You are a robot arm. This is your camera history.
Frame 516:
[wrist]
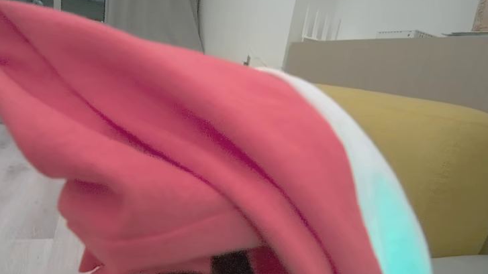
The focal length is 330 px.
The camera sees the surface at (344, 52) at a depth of 164.8 cm.
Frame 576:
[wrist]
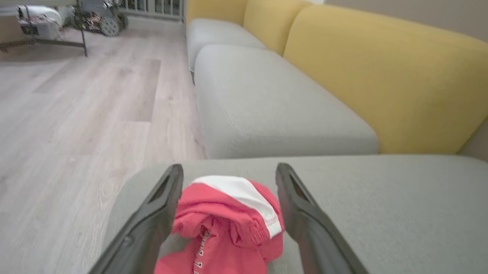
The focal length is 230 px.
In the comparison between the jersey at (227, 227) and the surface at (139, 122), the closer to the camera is the jersey at (227, 227).
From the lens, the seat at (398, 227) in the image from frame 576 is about 45.3 cm away.
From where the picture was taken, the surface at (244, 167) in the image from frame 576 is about 54.5 cm away.
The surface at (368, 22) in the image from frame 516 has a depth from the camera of 197.6 cm.
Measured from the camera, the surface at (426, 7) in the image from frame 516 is 166.8 cm away.
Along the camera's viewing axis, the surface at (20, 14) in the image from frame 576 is 191.9 cm out.
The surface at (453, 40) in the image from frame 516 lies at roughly 116.3 cm from the camera.
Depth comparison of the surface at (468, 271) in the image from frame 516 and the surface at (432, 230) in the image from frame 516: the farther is the surface at (432, 230) in the image from frame 516.
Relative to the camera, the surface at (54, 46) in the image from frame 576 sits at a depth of 204.6 cm.
